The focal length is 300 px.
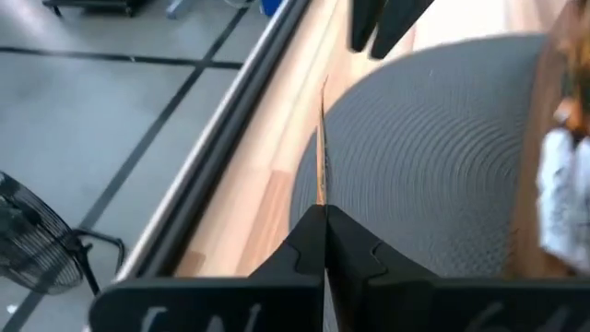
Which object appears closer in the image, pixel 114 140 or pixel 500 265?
pixel 500 265

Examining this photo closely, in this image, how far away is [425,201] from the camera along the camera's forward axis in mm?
200

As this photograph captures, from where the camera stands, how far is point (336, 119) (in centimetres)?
25.4

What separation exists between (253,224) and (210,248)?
0.034m

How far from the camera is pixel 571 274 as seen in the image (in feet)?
0.386

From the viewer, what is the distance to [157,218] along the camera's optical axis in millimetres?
207

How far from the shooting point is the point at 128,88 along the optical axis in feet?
5.850

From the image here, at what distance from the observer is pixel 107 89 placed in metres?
1.809

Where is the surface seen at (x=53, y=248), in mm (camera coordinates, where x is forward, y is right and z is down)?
(932, -769, 252)

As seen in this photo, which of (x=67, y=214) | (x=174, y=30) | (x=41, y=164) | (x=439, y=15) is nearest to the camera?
(x=439, y=15)

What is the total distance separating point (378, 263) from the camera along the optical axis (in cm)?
6.4

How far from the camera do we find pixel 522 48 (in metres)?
0.271

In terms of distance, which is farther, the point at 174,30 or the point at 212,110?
the point at 174,30

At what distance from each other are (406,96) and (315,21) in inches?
6.45

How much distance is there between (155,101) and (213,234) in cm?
168.9

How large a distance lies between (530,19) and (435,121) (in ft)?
0.580

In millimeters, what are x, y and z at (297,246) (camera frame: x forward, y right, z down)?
(73, 0, 19)
